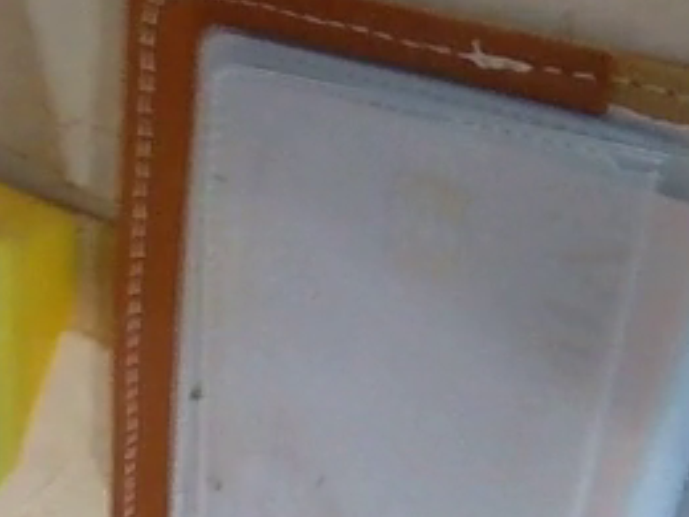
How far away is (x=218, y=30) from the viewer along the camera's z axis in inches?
4.80

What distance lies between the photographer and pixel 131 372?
0.151 metres

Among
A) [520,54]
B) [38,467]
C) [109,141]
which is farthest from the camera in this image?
[38,467]

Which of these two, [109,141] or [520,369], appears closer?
[520,369]

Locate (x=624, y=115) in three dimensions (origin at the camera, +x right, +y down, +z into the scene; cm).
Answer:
(2.7, -1.4, 10.5)

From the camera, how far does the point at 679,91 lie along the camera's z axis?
104 mm

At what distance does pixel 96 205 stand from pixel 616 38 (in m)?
0.076

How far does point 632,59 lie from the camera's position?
105mm

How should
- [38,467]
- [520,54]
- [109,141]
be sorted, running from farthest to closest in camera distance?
[38,467] → [109,141] → [520,54]

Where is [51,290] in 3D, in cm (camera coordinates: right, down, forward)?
(-3.9, 0.4, 13.6)

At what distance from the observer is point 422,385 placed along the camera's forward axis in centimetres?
12.0

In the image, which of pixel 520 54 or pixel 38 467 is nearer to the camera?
pixel 520 54

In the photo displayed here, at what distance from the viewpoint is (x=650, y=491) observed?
0.363ft

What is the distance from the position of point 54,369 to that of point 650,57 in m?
0.105

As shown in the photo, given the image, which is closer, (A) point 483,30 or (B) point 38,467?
(A) point 483,30

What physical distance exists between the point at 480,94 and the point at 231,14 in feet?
0.106

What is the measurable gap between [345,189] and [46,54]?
0.053 m

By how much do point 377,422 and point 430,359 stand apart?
12 mm

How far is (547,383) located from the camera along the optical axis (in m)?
0.112

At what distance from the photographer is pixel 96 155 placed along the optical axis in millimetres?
144

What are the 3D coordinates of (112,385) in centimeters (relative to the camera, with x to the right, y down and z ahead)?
(-3.5, 1.9, 15.2)

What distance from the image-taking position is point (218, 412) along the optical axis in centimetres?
14.0
